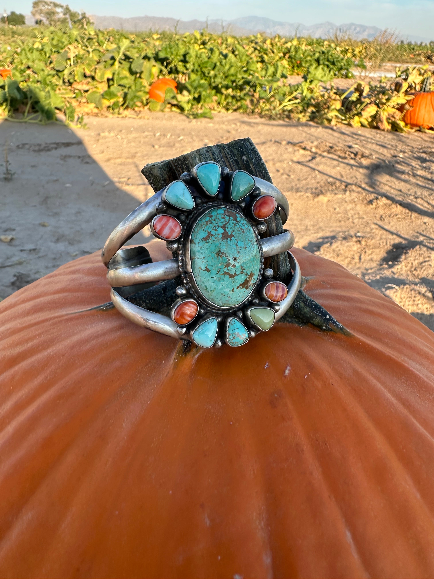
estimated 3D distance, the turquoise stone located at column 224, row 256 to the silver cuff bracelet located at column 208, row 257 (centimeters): 0.5
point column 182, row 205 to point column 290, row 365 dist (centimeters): 6.2
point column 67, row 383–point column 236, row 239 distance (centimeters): 7.3
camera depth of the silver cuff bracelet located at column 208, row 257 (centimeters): 17.2
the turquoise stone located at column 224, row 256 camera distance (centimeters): 17.2
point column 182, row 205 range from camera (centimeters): 16.9
